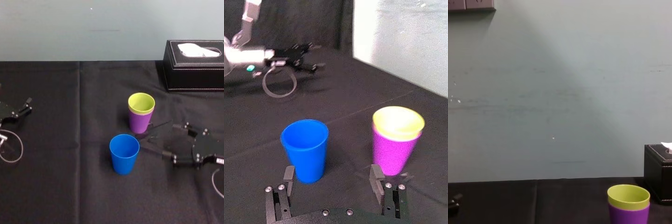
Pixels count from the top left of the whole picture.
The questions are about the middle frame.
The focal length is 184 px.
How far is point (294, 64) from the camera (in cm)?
45.3
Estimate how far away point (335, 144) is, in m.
0.348
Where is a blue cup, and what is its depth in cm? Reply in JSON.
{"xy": [305, 149], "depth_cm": 22.7}
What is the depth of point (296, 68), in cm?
46.2
